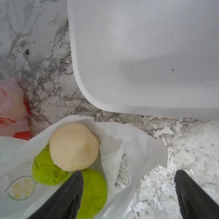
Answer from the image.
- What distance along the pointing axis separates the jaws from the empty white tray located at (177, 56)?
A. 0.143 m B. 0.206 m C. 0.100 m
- C
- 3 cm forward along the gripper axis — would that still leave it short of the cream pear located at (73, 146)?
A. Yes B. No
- A
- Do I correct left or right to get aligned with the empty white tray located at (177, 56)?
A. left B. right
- B
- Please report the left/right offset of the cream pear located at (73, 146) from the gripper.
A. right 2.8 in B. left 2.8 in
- B
